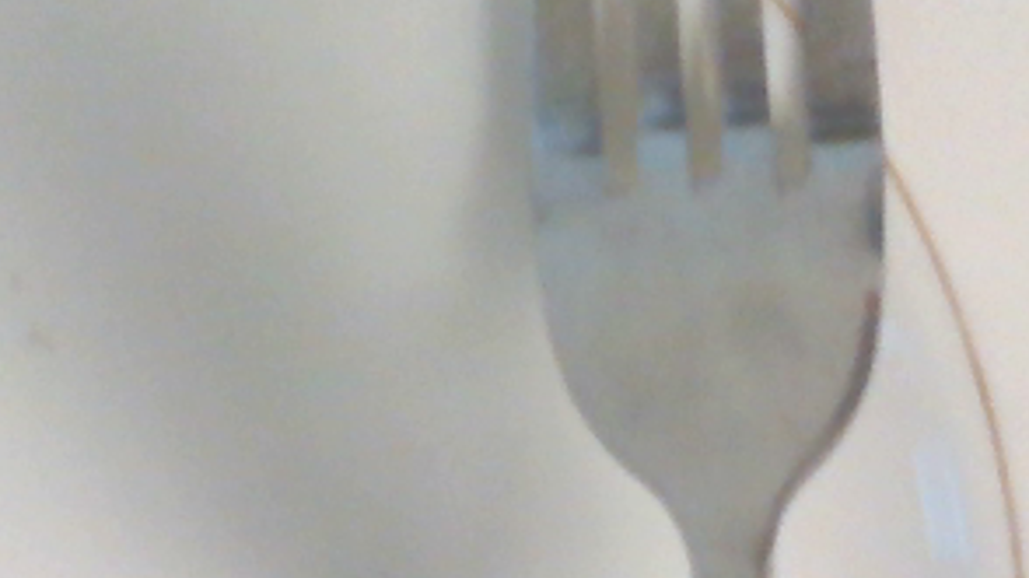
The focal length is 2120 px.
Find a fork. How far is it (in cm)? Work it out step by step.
Pixel: (712, 215)
Endpoints: (565, 378), (866, 378)
Size in pixels = 866 - 565 = 301 px
True size ≈ 2.3 cm
Depth = focal length * true size / size in pixels = 2120 * 2.3 / 301 = 16.2 cm
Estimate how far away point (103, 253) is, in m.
0.168
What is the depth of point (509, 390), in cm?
17.3
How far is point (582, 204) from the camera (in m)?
0.168
